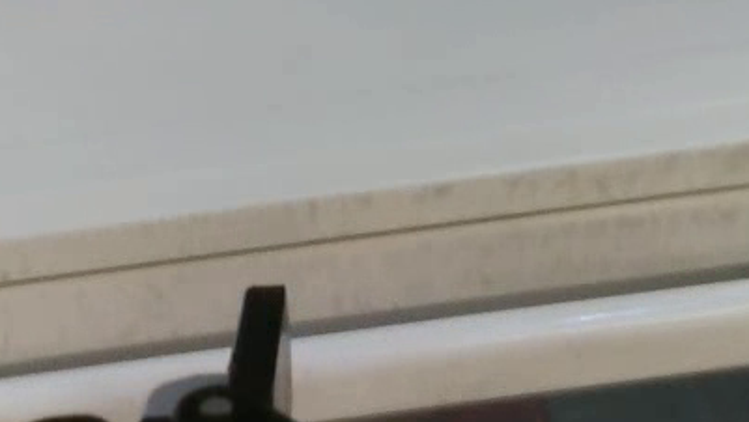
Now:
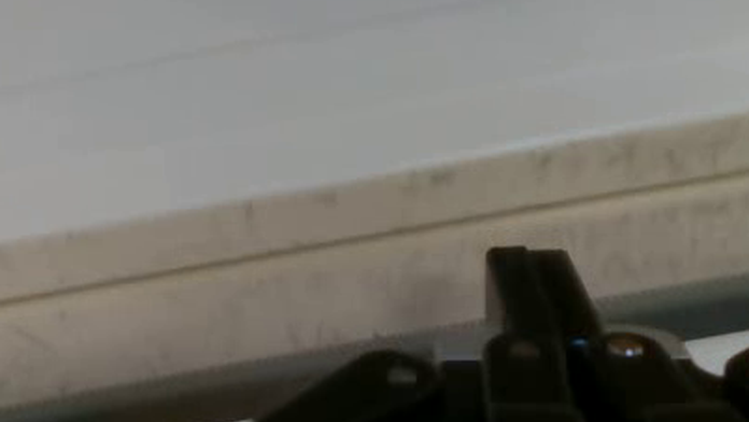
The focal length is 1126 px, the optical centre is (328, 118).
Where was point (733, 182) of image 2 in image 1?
[643, 205]
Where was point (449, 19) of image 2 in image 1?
[453, 90]
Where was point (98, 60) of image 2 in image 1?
[205, 110]
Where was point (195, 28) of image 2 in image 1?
[273, 91]
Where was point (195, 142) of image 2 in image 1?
[275, 164]
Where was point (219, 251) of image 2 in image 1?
[290, 235]
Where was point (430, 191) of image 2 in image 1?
[434, 200]
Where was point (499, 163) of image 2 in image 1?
[481, 182]
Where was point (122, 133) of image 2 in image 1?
[224, 157]
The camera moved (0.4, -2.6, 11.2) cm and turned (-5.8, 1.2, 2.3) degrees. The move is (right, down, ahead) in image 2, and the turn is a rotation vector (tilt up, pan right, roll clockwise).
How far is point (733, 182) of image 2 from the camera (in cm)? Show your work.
Match in image 1: (643, 205)
Lens distortion: small
Without the rotation = (643, 205) rotated by (5.8, -1.2, -2.3) degrees = (618, 79)
Disparity in x = 618 − 733 = -115 px
Pixels from centre = 618 − 328 = 290 px
Depth = (focal length × move right − pixels from centre × move ahead) / disparity = (1126 × 0.4 − 290 × 11.2) / (-115) = (450.4 − 3248) / (-115) = -2797.6 / (-115) = 24.3 cm
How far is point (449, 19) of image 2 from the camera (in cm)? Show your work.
Match in image 1: (453, 90)
Lens distortion: small
Without the rotation = (453, 90) rotated by (5.8, -1.2, -2.3) degrees = (427, -29)
Disparity in y = -29 − 19 = -48 px
Pixels from centre = -29 − 118 = -147 px
Depth = (focal length × move down − pixels from centre × move ahead) / disparity = (1126 × (-2.6) − (-147) × 11.2) / (-48) = (-2927.6 − (-1646.4)) / (-48) = -1281.2 / (-48) = 26.7 cm
